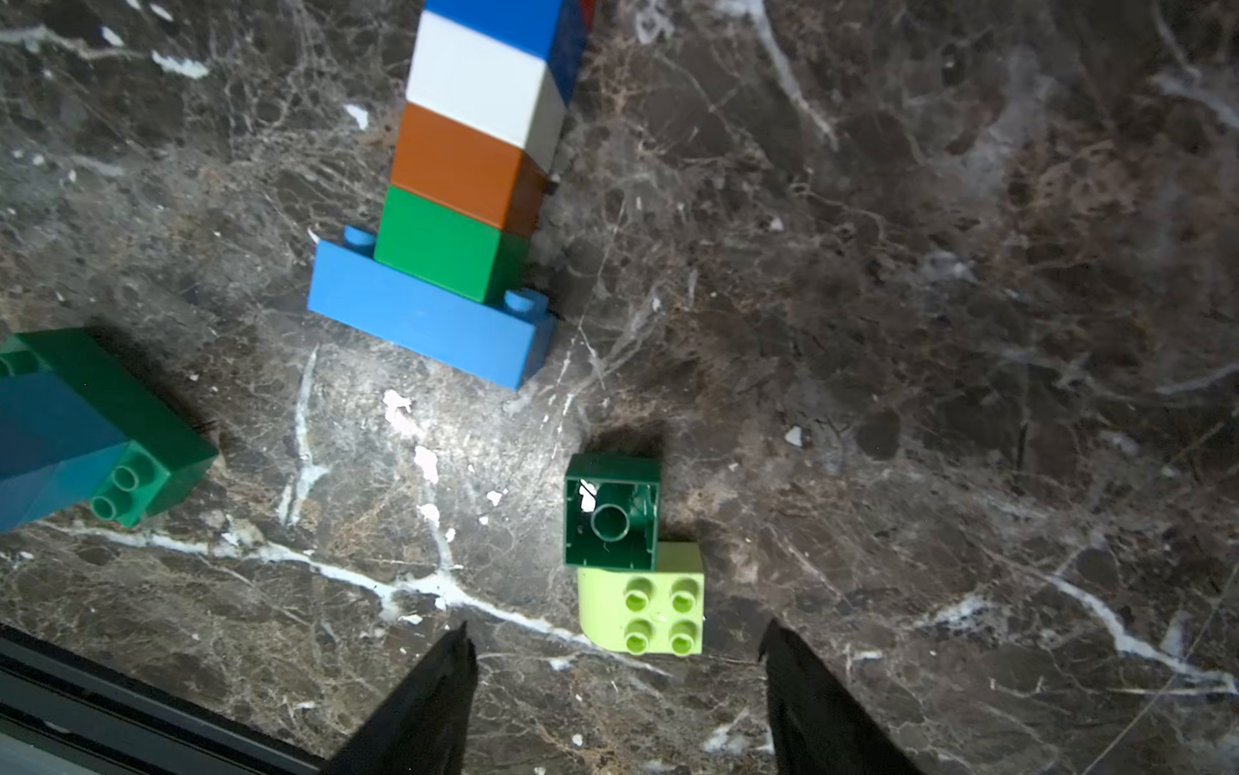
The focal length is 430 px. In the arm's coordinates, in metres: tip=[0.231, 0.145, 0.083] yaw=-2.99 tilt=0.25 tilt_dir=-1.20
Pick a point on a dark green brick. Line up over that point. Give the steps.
Dark green brick: pixel (611, 515)
Spot straight below the gripper: (625, 520)
Error right in the image ≈ -0.005 m
Error up in the image ≈ 0.000 m
Image right, in the arm's axes = (cos(yaw), sin(yaw)) = (cos(-2.99), sin(-2.99)) = (-0.989, -0.151)
Image up, in the arm's axes = (-sin(yaw), cos(yaw)) = (0.151, -0.989)
Move = error right * image right + error up * image up = -0.005 * (-0.989, -0.151) + 0.000 * (0.151, -0.989) = (0.005, 0.001) m
Goal = tip + move = (0.231, 0.145) + (0.005, 0.001) = (0.236, 0.146) m
Length of the move = sqrt(0.005^2 + 0.001^2) = 0.005 m
Lined up to begin with (within 0.02 m)? 0.005 < 0.02, so yes
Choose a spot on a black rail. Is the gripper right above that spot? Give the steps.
Black rail: pixel (101, 676)
Spot straight below the gripper: (625, 520)
Error right in the image ≈ -0.248 m
Error up in the image ≈ -0.094 m
Image right, in the arm's axes = (cos(yaw), sin(yaw)) = (cos(-2.99), sin(-2.99)) = (-0.989, -0.151)
Image up, in the arm's axes = (-sin(yaw), cos(yaw)) = (0.151, -0.989)
Move = error right * image right + error up * image up = -0.248 * (-0.989, -0.151) + (-0.094) * (0.151, -0.989) = (0.231, 0.130) m
Goal = tip + move = (0.231, 0.145) + (0.231, 0.130) = (0.462, 0.275) m
Length of the move = sqrt(0.231^2 + 0.130^2) = 0.265 m
Lined up (within 0.02 m)? 0.265 >= 0.02, so no
